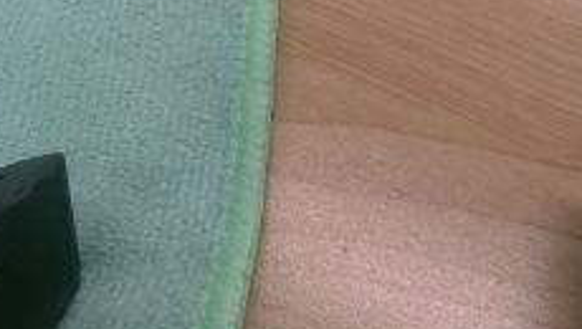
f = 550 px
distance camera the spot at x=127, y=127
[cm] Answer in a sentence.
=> The range from the camera to the spot at x=127, y=127 is 9.6 centimeters.
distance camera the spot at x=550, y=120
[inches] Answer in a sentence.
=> In camera coordinates, the spot at x=550, y=120 has a depth of 4.3 inches.
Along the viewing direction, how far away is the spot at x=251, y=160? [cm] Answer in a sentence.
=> The spot at x=251, y=160 is at a depth of 10.2 centimeters.
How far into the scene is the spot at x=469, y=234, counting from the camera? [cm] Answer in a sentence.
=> The spot at x=469, y=234 lies at roughly 10.1 centimeters from the camera.
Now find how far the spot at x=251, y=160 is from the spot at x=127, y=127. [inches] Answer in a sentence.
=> The spot at x=251, y=160 lies at a distance from the spot at x=127, y=127 of about 0.9 inches.
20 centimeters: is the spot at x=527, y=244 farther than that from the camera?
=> no
